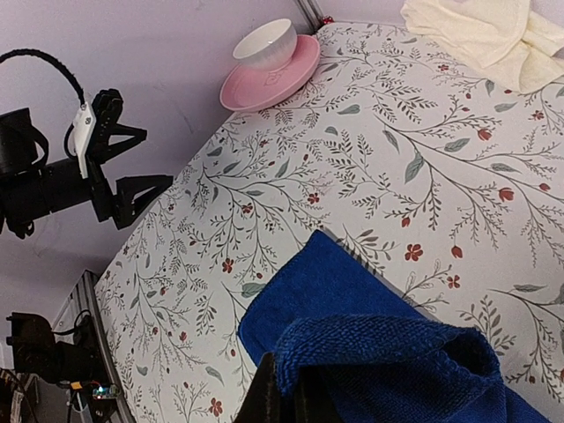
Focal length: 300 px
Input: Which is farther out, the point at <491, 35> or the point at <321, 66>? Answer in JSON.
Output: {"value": "point at <321, 66>"}
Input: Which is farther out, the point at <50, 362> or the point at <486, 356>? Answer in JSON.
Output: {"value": "point at <50, 362>"}
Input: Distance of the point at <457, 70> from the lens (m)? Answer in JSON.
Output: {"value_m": 0.313}
